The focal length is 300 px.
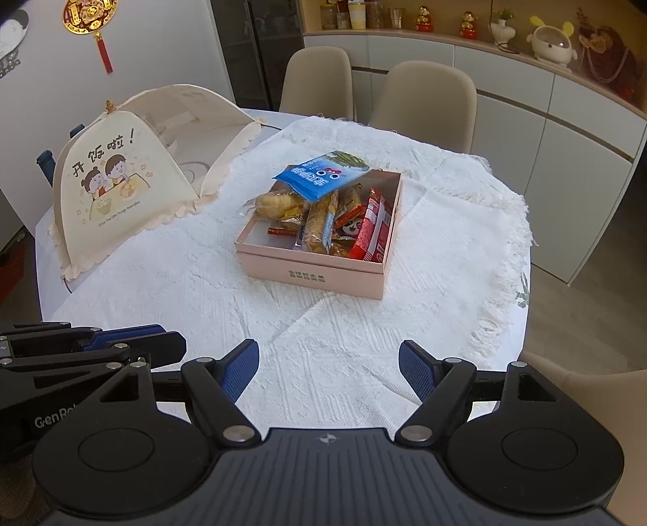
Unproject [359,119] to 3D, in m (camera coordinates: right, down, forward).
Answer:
(0.159, -0.793, 1.382)

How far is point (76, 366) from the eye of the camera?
0.278 feet

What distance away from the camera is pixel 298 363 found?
13.24 inches

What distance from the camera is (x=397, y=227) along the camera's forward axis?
44.9 cm

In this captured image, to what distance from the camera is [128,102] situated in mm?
580

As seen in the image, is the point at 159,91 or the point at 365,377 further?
the point at 159,91

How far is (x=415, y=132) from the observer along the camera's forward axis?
95.3 centimetres

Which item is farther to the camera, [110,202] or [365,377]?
[110,202]

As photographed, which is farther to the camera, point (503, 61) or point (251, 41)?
point (251, 41)

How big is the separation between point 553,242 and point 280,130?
129.2cm

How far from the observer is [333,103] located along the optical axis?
128.5 cm

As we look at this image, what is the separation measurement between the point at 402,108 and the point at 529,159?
58.1 cm

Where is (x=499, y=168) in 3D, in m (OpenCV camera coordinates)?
(0.754, -0.470, 1.113)

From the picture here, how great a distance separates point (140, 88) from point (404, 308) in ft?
6.844

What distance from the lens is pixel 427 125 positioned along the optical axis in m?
0.920

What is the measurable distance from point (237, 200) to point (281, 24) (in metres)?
1.467

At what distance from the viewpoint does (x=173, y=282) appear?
0.439m

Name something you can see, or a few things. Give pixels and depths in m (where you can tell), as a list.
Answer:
- long biscuit bar (320, 227): 0.395 m
- white tablecloth (162, 291): 0.428 m
- blue packet (320, 178): 0.404 m
- open pink box (316, 275): 0.377 m
- cream mesh food cover (113, 178)
- yellow bun (275, 202): 0.389 m
